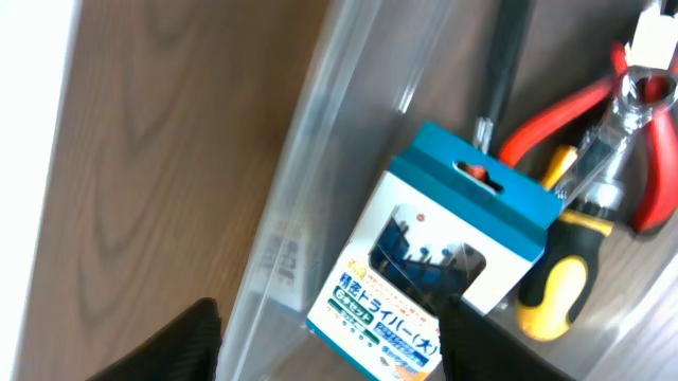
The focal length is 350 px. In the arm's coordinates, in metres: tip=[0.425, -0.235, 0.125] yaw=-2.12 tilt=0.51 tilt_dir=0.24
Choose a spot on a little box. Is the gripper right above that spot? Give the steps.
Little box: pixel (448, 238)
Where the gripper would land: (398, 245)
Offset right in the image ≈ 0.024 m
Offset up in the image ≈ 0.007 m
Image right, in the arm's axes = (cos(yaw), sin(yaw)) = (cos(-2.12), sin(-2.12)) = (-0.522, -0.853)
Image up, in the arm's axes = (-sin(yaw), cos(yaw)) = (0.853, -0.522)
Move = offset right * image right + offset up * image up = 0.024 * (-0.522, -0.853) + 0.007 * (0.853, -0.522) = (-0.007, -0.024) m
New position = tip + move = (0.425, -0.235) + (-0.007, -0.024) = (0.418, -0.259) m
Length of the move = sqrt((-0.007)^2 + (-0.024)^2) = 0.025 m
Lined up (within 0.02 m)? 0.025 >= 0.02, so no
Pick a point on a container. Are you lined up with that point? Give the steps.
Container: pixel (356, 121)
Where the gripper would land: (398, 245)
Offset right in the image ≈ -0.041 m
Offset up in the image ≈ 0.067 m
Image right, in the arm's axes = (cos(yaw), sin(yaw)) = (cos(-2.12), sin(-2.12)) = (-0.522, -0.853)
Image up, in the arm's axes = (-sin(yaw), cos(yaw)) = (0.853, -0.522)
Move = offset right * image right + offset up * image up = -0.041 * (-0.522, -0.853) + 0.067 * (0.853, -0.522) = (0.079, 0.000) m
New position = tip + move = (0.425, -0.235) + (0.079, 0.000) = (0.504, -0.235) m
Length of the move = sqrt(0.079^2 + 0.000^2) = 0.079 m
Lined up (within 0.02 m)? 0.079 >= 0.02, so no
